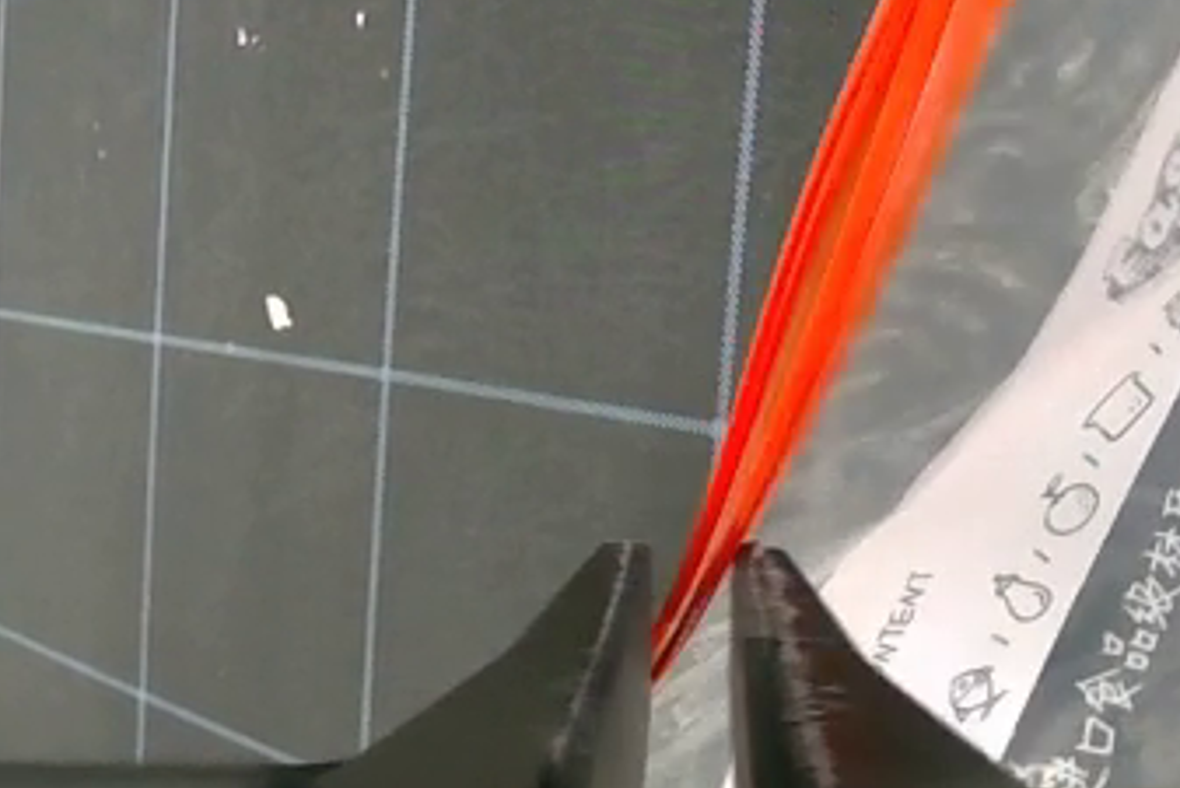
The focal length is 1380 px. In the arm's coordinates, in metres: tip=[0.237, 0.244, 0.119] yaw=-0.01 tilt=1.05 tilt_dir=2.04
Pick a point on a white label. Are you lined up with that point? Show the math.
White label: pixel (961, 586)
Where the gripper would land if lowered vertically: (1066, 542)
Error right in the picture ≈ -0.019 m
Error up in the picture ≈ -0.008 m
Picture right, in the arm's axes = (cos(yaw), sin(yaw)) = (cos(-0.01), sin(-0.01)) = (1.000, -0.010)
Picture up, in the arm's axes = (-sin(yaw), cos(yaw)) = (0.010, 1.000)
Move = error right · picture right + error up · picture up = -0.019 · (1.000, -0.010) + (-0.008) · (0.010, 1.000) = (-0.019, -0.008) m
Goal = tip + move = (0.237, 0.244) + (-0.019, -0.008) = (0.218, 0.236) m
Distance to move = √((-0.019)² + (-0.008)²) = 0.021 m
Lined up (within 0.02 m)? 0.021 ≥ 0.02, so no
